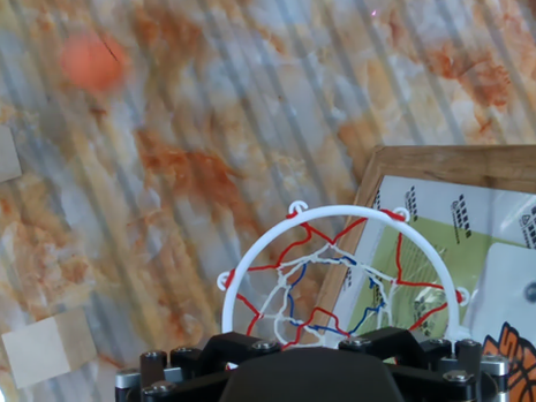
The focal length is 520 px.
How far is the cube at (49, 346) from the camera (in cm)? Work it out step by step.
Actual size: about 5.8 cm
Endpoints: (40, 320), (59, 375)
Apparent size = sqrt((59 - 40)^2 + (375 - 320)^2) = 58 px
Depth = focal length * actual size / apparent size = 520 * 5.8 / 58 = 52.0 cm
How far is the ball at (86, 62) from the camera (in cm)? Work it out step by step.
Actual size: about 7.7 cm
Endpoints: (60, 62), (127, 62)
Apparent size = 127 - 60 = 67 px
Depth = focal length * actual size / apparent size = 520 * 7.7 / 67 = 59.8 cm
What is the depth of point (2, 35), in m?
0.599
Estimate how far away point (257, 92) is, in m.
0.583
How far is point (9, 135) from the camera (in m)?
0.589
